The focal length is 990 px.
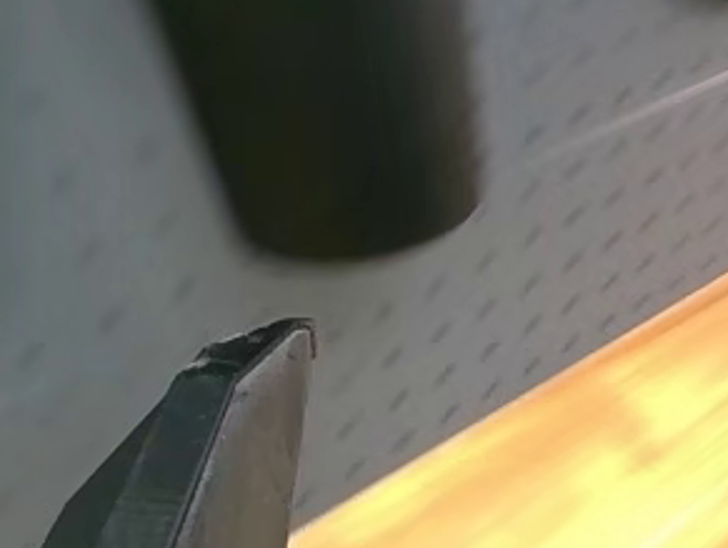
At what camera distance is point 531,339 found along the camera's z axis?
0.440 m

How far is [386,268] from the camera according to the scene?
371 mm

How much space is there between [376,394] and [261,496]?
11.43 inches

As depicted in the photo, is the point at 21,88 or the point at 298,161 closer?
the point at 298,161

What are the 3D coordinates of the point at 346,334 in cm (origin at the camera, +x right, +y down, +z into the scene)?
(-0.6, 2.2, 37.4)

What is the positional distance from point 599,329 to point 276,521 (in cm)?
37.3

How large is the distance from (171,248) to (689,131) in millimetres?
245

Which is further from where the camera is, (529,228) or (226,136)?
(529,228)

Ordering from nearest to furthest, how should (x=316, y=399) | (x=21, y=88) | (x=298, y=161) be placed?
(x=298, y=161), (x=21, y=88), (x=316, y=399)

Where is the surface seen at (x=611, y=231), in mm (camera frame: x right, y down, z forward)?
(112, -20, 438)

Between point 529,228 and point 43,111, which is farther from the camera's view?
point 529,228

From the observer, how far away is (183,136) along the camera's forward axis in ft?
0.987

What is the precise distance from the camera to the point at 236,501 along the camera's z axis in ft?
0.331

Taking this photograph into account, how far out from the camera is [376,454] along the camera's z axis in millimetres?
416

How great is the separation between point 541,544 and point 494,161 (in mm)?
154

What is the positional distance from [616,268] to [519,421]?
85 millimetres

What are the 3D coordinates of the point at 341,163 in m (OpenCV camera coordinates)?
(-0.004, -0.022, 0.201)

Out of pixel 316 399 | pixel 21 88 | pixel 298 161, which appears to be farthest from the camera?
pixel 316 399

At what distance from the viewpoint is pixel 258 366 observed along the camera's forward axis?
0.364 ft

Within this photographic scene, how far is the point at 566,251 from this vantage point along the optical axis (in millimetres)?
426

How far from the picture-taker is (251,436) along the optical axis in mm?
108

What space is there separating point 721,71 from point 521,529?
0.221m

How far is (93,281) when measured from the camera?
30.7 cm
